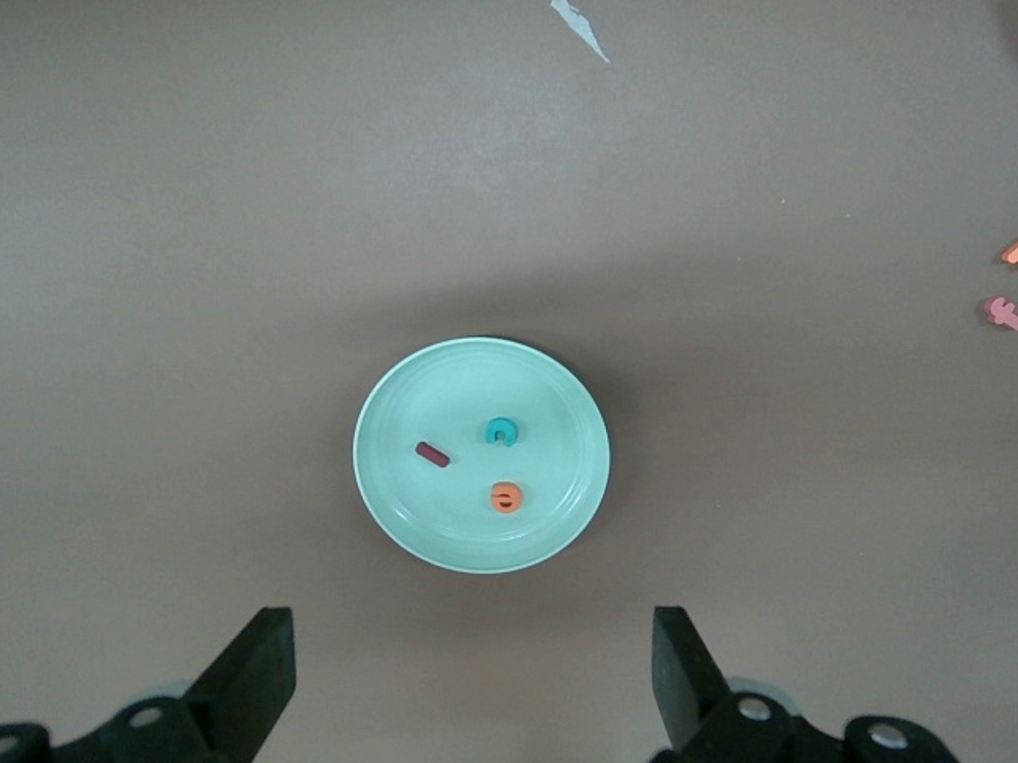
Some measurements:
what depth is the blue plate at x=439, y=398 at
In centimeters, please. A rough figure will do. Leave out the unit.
48
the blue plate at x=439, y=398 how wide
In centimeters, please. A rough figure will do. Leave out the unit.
20
